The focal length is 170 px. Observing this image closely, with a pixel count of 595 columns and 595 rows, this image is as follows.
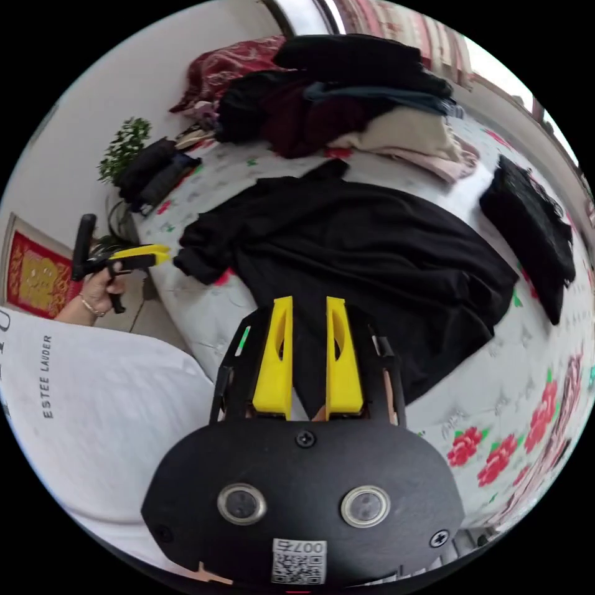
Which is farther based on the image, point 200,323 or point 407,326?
point 200,323

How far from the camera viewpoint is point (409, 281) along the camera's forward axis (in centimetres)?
23.0

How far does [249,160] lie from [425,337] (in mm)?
699

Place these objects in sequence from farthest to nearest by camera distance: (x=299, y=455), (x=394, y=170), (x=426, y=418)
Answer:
1. (x=394, y=170)
2. (x=426, y=418)
3. (x=299, y=455)

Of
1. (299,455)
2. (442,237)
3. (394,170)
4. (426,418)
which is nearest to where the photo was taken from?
(299,455)

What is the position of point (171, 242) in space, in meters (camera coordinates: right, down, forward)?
(-0.383, -0.170, 0.435)

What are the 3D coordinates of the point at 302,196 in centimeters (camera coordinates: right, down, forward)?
(1.0, -19.9, 31.3)

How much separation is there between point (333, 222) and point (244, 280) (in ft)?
0.624

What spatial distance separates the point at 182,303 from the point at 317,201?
0.355 meters

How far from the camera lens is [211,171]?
535mm

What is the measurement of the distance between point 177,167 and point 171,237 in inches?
16.67

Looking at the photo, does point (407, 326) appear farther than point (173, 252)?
No

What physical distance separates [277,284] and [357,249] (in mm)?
142

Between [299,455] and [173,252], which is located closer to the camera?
[299,455]

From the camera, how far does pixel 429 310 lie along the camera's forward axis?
0.219m

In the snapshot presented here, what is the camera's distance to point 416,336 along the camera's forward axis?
8.50 inches

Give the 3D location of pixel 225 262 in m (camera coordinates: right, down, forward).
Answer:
(-0.143, -0.070, 0.325)

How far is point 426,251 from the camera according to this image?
0.237 m

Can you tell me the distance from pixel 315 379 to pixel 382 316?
0.435 feet

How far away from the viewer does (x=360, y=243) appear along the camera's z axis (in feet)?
0.865

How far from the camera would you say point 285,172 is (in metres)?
0.409

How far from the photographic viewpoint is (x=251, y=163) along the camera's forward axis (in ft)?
1.553

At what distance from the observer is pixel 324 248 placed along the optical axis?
27.7cm
